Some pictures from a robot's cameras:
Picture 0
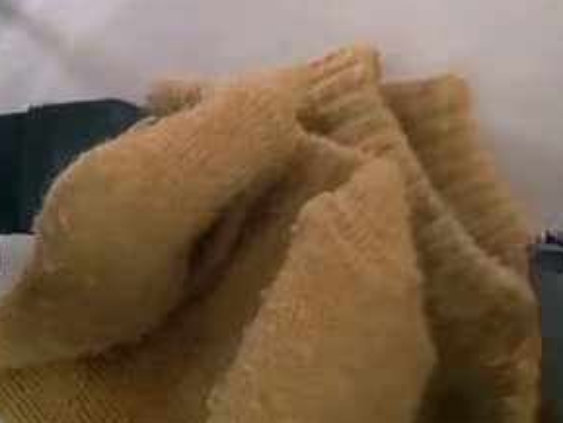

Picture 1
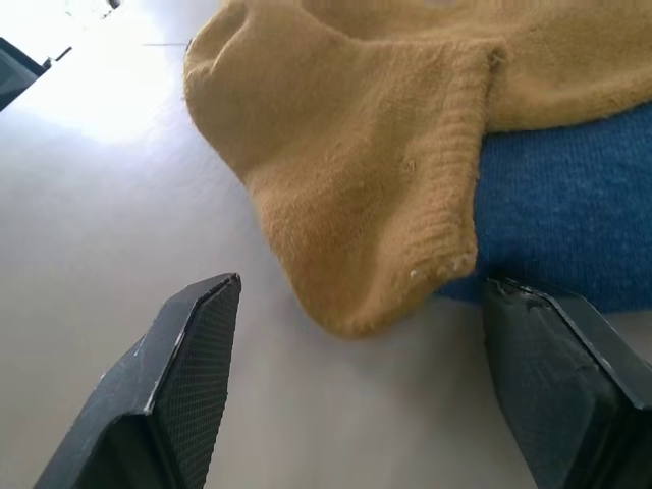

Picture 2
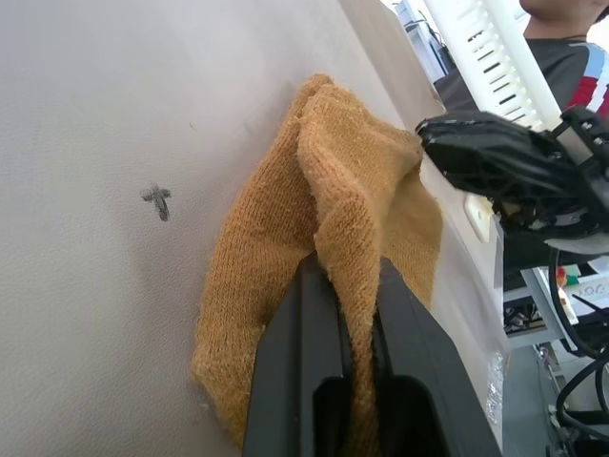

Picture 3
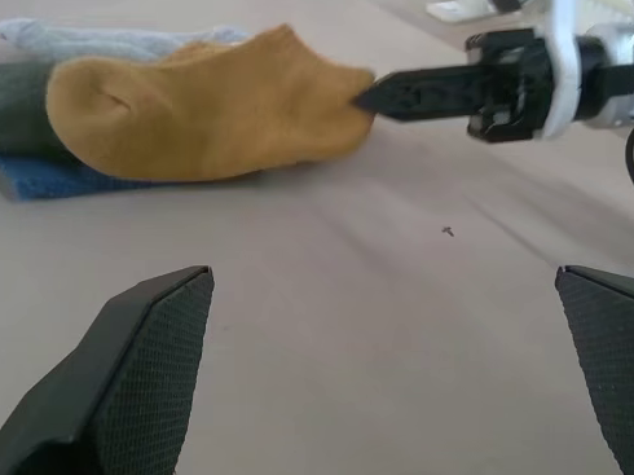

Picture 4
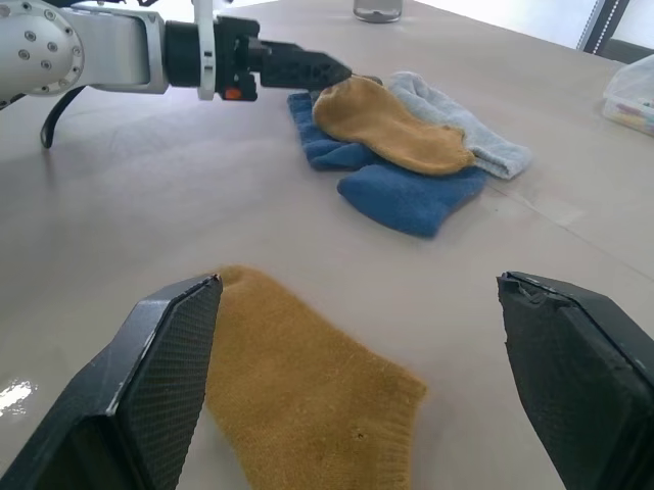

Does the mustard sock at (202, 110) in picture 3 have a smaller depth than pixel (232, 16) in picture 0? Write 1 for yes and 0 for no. 0
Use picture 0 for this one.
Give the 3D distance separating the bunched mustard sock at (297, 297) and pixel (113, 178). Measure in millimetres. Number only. 31
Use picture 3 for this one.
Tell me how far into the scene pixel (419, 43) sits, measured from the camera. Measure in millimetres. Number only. 525
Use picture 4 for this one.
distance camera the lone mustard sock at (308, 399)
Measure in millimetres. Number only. 184
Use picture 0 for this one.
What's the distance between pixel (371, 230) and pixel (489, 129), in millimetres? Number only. 69
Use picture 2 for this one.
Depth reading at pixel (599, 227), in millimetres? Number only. 166
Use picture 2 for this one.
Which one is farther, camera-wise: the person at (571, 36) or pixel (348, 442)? person at (571, 36)
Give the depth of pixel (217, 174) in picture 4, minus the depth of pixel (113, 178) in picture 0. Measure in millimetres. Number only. 227
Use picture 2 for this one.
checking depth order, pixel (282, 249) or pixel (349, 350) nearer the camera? pixel (349, 350)
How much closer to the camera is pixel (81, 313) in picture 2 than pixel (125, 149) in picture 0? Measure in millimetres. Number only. 42
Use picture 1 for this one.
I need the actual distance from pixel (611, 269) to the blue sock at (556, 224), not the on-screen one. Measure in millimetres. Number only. 14
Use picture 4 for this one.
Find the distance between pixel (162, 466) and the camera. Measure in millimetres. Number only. 66
